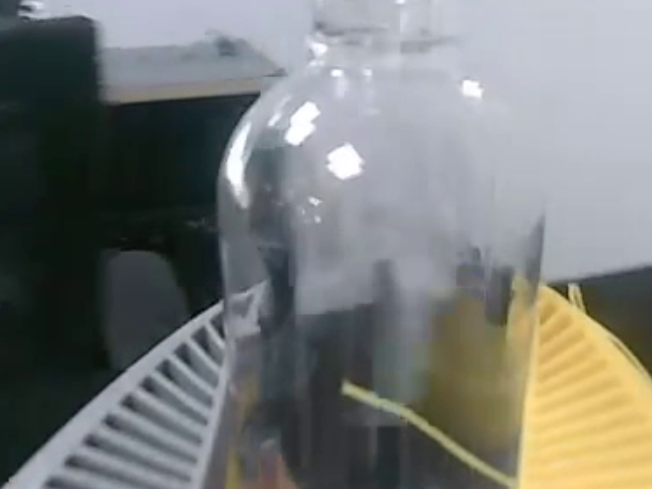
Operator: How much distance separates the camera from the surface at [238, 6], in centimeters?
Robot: 166.8 centimeters
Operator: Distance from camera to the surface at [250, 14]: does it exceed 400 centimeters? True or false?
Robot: false
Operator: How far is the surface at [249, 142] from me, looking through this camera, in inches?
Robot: 3.9 inches
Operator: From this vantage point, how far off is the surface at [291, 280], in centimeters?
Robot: 9.6 centimeters
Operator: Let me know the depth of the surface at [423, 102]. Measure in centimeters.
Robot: 9.2 centimeters
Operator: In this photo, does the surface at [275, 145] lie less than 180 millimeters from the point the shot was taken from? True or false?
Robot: true
